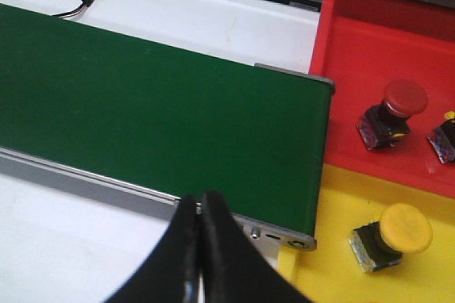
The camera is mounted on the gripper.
Prompt: After turning the picture upside down, would the red-capped button at column 392, row 115 end up nearer the bottom edge than the yellow-capped button at column 394, row 236?
Response: yes

Prompt: With y pointing up, when moving the mouse from the red-capped button at column 392, row 115 to the yellow-capped button at column 394, row 236, is the vertical offset positive or negative?
Response: negative

Prompt: Answer true or false: in the wrist camera view, the gripper is to the left of the red-capped button at column 392, row 115.
Response: true

